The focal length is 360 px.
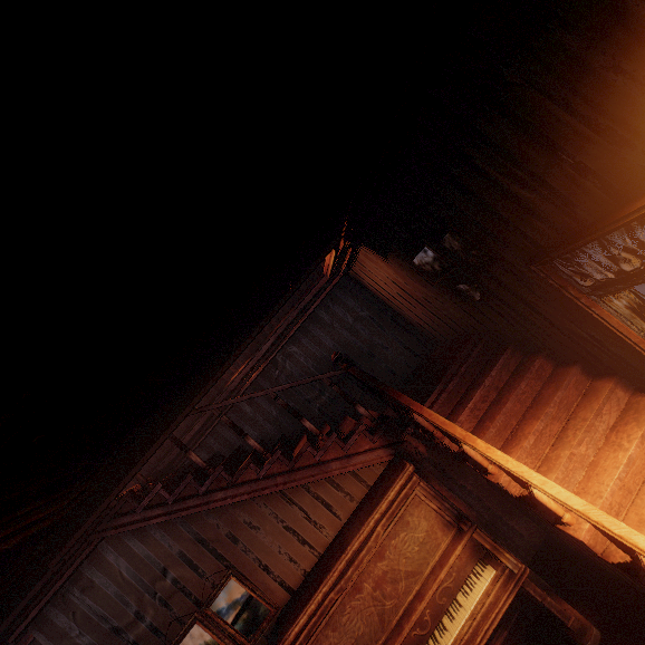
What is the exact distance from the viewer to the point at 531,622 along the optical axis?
341 cm

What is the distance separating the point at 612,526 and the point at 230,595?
353cm

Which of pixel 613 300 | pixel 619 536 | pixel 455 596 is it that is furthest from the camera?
pixel 455 596

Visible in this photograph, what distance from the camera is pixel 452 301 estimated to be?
4.04 metres

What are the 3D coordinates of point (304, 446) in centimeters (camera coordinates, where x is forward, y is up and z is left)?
(395, -137, 19)

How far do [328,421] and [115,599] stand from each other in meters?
3.09

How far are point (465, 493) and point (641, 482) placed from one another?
1.72m

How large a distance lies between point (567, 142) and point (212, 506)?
428cm

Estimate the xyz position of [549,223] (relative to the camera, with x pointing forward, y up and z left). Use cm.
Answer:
(227, 64, -147)

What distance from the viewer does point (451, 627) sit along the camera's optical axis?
3040mm

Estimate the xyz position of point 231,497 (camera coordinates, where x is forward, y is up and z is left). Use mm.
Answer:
(3873, -1874, 971)

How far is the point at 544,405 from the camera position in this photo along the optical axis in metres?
3.26

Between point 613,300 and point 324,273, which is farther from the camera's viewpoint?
point 324,273

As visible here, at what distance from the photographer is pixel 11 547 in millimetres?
2327

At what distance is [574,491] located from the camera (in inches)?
112

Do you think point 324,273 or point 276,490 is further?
point 324,273

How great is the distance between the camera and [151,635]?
368 cm

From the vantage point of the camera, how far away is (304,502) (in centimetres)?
396

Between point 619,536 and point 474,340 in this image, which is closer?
point 619,536

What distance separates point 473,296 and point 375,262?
142cm

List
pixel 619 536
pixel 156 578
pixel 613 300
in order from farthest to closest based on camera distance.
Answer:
pixel 156 578 > pixel 613 300 > pixel 619 536

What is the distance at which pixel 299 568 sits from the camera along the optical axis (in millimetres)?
3855

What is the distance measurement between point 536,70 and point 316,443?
404cm
